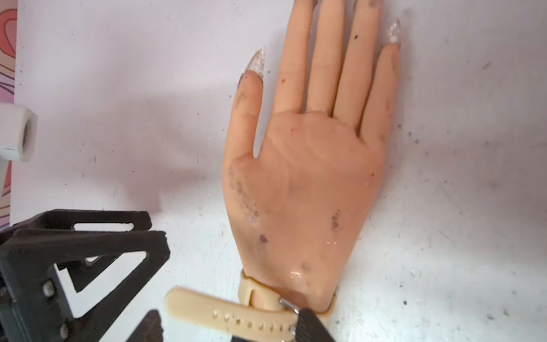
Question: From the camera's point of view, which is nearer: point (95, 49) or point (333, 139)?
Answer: Point (333, 139).

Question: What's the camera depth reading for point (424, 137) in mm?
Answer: 156 mm.

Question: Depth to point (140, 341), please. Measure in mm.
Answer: 67 mm.

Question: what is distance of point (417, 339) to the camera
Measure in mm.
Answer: 158 mm.

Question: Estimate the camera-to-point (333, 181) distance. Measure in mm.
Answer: 147 mm.

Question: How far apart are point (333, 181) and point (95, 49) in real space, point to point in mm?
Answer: 337 mm.

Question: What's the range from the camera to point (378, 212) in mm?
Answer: 166 mm.

